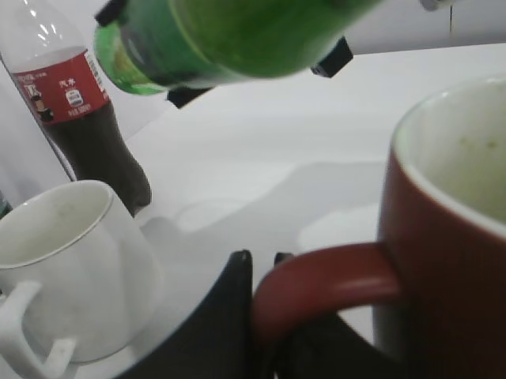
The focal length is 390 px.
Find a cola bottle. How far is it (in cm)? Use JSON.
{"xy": [51, 66], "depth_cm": 30.9}
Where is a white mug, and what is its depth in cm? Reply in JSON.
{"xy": [81, 278], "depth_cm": 22.9}
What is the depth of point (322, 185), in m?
0.362
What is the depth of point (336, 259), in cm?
7.5
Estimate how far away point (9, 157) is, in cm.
42.8
